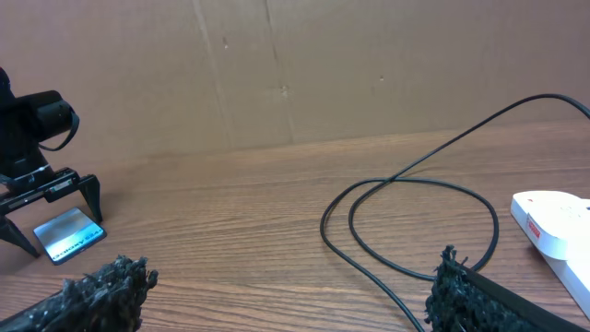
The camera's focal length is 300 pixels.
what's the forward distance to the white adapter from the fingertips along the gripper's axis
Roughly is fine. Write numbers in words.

one hundred fifty-six millimetres

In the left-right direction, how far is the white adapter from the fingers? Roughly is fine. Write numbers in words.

two hundred thirty-three millimetres right

